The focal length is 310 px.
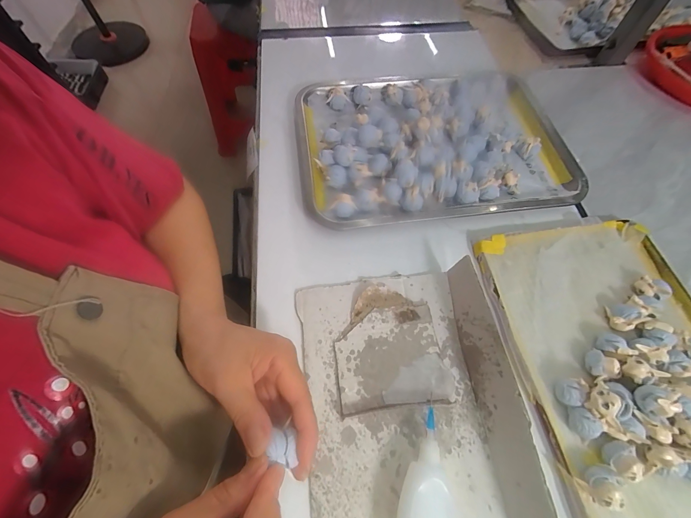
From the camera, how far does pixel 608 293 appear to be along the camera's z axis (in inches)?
13.31

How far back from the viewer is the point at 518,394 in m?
0.24

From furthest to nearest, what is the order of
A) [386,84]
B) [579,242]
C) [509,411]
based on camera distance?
[386,84]
[579,242]
[509,411]

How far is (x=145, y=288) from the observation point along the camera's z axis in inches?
8.61

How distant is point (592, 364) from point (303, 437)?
0.27 meters

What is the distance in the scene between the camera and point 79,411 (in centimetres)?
18.2

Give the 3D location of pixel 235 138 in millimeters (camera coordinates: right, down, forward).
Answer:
(-498, -549, 1409)

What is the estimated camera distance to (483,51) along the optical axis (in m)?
0.58

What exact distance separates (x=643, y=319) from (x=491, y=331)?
166 mm

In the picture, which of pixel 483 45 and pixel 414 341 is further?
pixel 483 45

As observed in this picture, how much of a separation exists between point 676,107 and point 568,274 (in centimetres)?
44.7

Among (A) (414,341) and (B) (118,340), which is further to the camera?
(A) (414,341)

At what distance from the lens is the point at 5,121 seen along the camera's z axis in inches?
6.27

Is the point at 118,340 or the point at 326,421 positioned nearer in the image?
the point at 118,340

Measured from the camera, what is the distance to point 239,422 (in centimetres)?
20.2

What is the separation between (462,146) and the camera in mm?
407

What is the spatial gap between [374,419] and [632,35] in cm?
77.4

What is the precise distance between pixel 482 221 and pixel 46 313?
391 mm

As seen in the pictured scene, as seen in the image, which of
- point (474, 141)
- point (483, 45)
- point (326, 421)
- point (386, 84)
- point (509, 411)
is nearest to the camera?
point (509, 411)

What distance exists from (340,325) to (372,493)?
141mm

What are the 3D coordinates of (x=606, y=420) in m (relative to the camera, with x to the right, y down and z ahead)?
(0.218, 0.134, 0.259)

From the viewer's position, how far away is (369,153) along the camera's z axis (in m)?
0.40

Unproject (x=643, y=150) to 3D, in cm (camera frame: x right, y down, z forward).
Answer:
(45.0, -16.4, 46.8)
